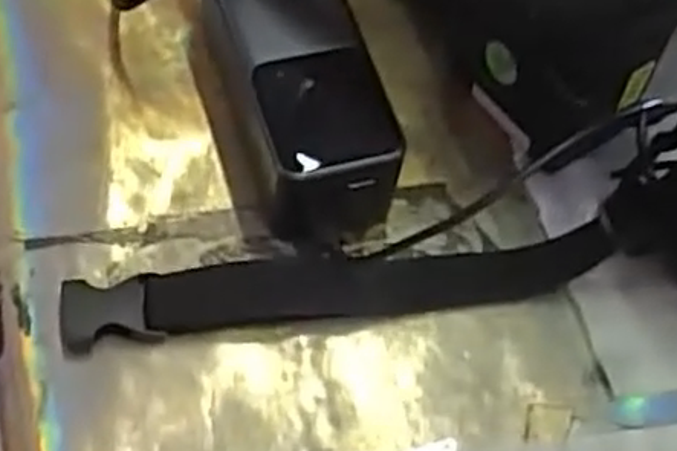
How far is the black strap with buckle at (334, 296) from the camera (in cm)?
39.3
